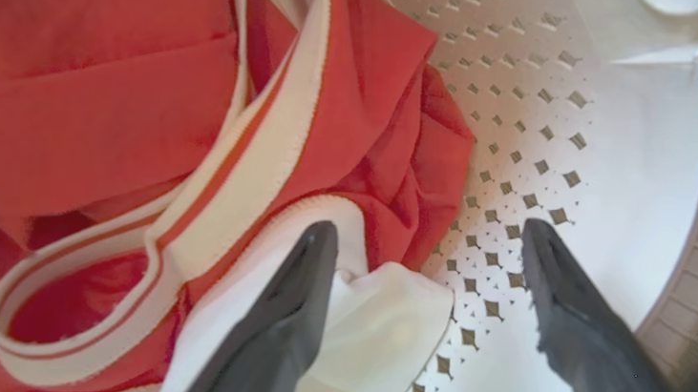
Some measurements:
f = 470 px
> how far away is the clothing at column 85, row 92 from the camera in this shot
(in cm) Digits only. It may not be in the frame, in which case answer "absent".
13.2
